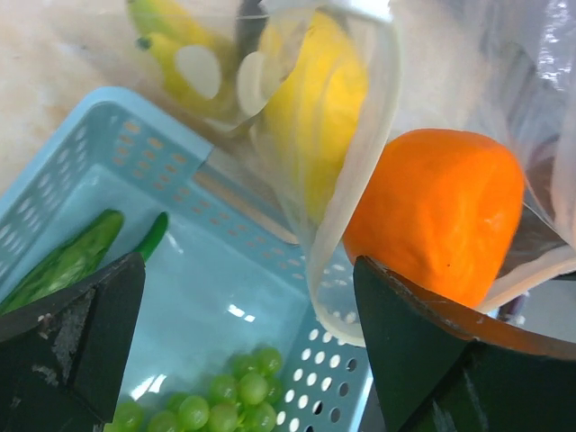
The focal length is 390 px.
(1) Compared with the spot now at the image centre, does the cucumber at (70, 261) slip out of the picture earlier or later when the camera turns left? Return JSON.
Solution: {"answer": "later"}
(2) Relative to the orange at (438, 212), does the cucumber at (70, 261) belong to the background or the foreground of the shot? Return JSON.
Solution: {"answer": "the background"}
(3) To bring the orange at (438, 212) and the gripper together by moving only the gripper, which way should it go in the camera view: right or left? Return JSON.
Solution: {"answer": "right"}
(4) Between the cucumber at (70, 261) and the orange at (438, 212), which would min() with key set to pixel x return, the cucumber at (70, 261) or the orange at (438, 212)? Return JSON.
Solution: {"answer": "the cucumber"}
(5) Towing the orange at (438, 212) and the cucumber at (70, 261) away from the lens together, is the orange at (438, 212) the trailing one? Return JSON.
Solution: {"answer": "yes"}
